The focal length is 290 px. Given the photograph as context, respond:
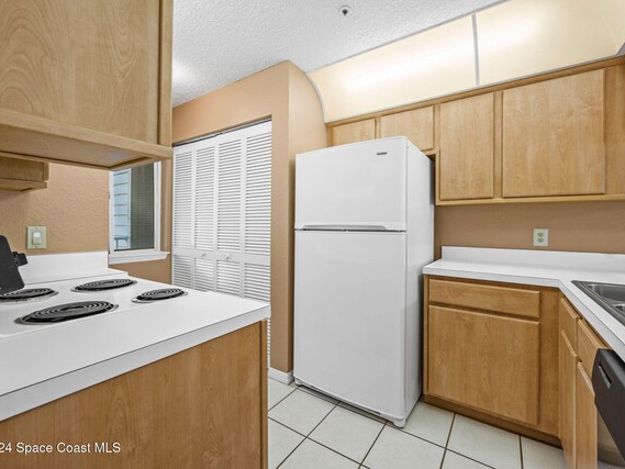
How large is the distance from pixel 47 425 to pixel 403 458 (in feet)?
5.00

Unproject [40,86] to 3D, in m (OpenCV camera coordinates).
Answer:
(-0.61, -0.33, 0.67)

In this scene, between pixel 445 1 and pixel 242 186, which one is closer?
pixel 445 1

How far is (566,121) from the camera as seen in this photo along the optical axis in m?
1.69

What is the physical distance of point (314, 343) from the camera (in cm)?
201

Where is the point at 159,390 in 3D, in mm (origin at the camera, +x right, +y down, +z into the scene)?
(-384, 394, 752)

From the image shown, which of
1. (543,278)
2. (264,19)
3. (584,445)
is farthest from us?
(264,19)

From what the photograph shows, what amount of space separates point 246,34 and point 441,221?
6.28 feet

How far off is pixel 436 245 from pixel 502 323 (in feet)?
2.61

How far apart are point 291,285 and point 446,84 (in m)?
1.84

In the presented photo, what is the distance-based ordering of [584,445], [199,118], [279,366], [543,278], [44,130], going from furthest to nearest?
1. [199,118]
2. [279,366]
3. [543,278]
4. [584,445]
5. [44,130]

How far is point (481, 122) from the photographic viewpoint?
1.92 m

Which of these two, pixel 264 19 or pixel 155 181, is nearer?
pixel 264 19

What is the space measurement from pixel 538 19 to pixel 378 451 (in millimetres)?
2641

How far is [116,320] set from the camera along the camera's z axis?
34.4 inches

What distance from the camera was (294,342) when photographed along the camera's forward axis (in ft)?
7.03

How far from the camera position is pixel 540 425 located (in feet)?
4.91

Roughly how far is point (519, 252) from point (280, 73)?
85.2 inches

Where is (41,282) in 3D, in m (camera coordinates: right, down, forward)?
(-1.29, 0.23, 1.44)

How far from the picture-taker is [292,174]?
224cm

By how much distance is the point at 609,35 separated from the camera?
1551 mm

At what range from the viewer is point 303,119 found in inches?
91.3
